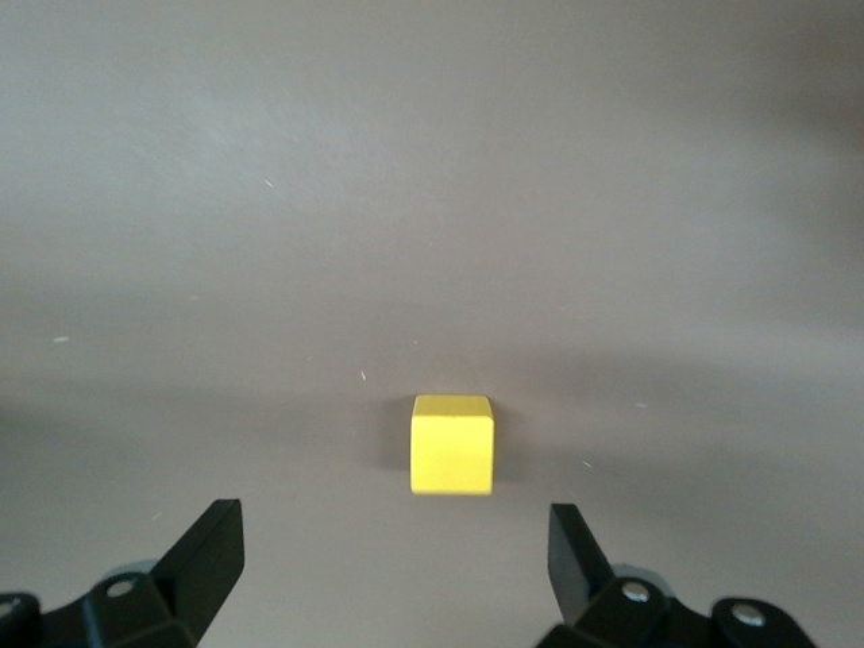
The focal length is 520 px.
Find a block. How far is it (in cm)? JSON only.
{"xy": [451, 425], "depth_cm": 30.9}
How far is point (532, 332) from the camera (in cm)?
34.7
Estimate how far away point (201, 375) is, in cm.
36.6
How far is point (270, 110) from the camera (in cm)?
33.4
